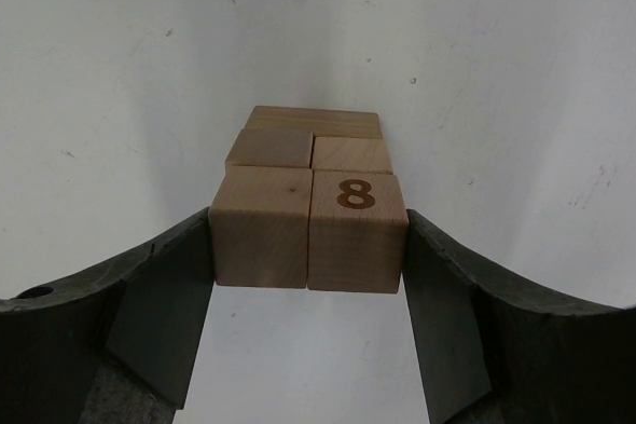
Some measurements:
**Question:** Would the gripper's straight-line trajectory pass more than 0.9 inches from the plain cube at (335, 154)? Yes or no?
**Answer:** No

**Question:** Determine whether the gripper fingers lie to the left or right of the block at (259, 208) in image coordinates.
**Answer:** Right

